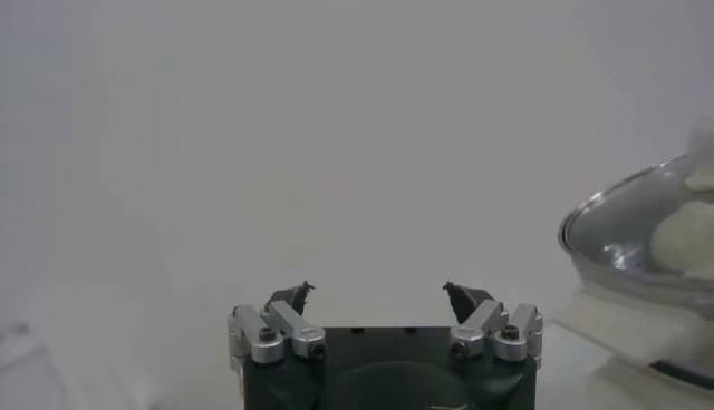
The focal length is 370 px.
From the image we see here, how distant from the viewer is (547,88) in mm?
568

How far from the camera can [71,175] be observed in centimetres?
53.8

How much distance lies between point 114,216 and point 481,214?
56.5 cm

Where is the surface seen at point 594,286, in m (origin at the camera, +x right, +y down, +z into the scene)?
(0.173, 0.059, 0.268)

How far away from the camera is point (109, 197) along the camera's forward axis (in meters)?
0.55

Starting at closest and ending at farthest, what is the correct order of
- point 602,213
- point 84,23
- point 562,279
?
point 602,213, point 84,23, point 562,279

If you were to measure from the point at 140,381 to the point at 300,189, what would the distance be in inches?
15.98

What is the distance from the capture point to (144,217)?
55.3 centimetres

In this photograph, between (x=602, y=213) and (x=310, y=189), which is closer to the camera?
(x=602, y=213)

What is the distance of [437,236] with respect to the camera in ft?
1.91

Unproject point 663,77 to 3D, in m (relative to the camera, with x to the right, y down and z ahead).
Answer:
(0.485, -0.206, 0.578)

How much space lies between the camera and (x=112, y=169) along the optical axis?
0.54 m

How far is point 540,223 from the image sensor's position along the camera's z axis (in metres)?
0.59

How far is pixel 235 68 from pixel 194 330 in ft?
1.34

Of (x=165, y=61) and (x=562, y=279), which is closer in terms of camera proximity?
(x=165, y=61)

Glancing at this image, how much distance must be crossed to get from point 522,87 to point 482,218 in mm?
213

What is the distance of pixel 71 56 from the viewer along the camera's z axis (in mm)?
517

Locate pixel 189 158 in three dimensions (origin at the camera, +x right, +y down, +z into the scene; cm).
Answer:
(-25.4, -7.1, 54.7)

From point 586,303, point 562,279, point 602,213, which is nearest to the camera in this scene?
point 586,303

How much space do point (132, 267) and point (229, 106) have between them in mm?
290

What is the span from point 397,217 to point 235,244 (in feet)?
0.83

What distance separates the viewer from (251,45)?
0.53 meters

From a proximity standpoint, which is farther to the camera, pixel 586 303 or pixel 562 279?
pixel 562 279
